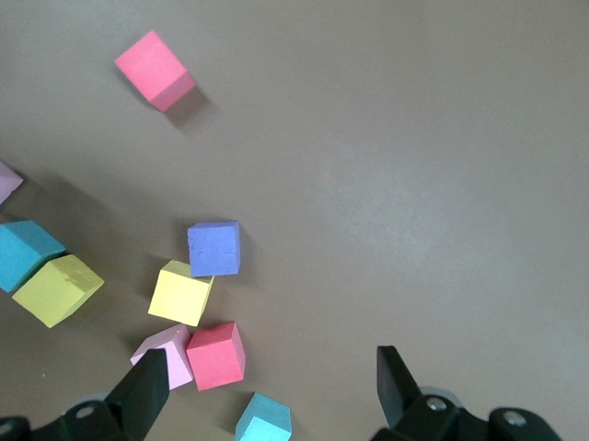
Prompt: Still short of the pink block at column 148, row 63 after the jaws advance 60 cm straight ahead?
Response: no

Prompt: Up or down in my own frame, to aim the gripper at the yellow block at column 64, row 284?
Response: It's down in the gripper's frame.

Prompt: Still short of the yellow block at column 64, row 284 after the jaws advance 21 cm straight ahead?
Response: yes

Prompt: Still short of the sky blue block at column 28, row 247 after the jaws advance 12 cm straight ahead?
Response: yes

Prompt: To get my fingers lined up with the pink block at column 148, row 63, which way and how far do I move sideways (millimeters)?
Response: Estimate: 161 mm left.

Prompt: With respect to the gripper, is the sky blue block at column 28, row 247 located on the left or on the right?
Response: It's left for the sky blue block at column 28, row 247.

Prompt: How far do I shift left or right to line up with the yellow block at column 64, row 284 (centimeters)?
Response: 27.2 cm left or so.

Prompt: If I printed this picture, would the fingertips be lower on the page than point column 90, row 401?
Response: No.

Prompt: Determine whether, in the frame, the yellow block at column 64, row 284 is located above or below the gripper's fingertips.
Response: The yellow block at column 64, row 284 appears above the gripper's fingertips in the frame.

